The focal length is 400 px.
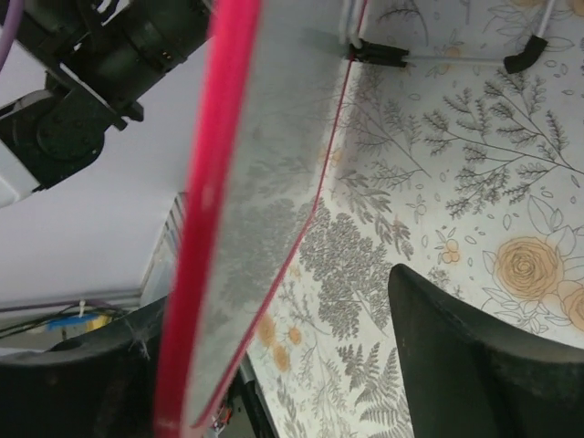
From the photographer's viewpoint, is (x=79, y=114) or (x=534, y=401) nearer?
(x=534, y=401)

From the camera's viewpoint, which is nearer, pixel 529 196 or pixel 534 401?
pixel 534 401

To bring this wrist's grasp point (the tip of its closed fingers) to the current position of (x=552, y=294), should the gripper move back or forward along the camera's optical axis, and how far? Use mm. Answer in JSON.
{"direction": "forward", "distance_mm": 76}

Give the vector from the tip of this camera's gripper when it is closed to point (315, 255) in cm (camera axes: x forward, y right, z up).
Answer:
(24.5, 1.8, -1.7)

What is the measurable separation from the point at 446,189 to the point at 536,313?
3.95 inches

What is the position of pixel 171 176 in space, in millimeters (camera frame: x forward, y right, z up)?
(648, -195, 68)

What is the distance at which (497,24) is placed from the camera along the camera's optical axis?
0.253 metres

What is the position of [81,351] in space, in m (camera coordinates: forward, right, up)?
(0.068, -0.036, -0.023)

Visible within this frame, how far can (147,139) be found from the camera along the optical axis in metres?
0.574

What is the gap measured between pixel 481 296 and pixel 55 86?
0.355 meters

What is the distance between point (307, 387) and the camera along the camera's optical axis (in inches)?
15.82

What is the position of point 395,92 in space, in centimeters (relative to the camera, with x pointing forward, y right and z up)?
(31.9, 8.5, 10.3)

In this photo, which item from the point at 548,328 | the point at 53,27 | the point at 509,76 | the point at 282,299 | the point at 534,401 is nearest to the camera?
the point at 534,401

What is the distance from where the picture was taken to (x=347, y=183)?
36.2 centimetres

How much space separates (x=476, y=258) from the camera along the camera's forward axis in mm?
262

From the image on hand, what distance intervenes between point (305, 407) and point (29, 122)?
0.354 m

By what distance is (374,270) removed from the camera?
33.3 centimetres

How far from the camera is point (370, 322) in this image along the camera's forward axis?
33.6cm

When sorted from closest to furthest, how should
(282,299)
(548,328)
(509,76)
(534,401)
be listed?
(534,401), (548,328), (509,76), (282,299)

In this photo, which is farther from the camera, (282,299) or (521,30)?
(282,299)

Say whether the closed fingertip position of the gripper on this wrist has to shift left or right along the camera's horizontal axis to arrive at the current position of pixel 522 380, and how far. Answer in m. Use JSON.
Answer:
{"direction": "right", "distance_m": 0.026}

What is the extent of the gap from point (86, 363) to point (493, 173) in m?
0.260

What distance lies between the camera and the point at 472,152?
10.47 inches

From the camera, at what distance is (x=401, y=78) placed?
314 millimetres

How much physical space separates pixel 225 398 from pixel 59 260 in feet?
1.290

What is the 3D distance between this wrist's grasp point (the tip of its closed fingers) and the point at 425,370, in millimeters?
61
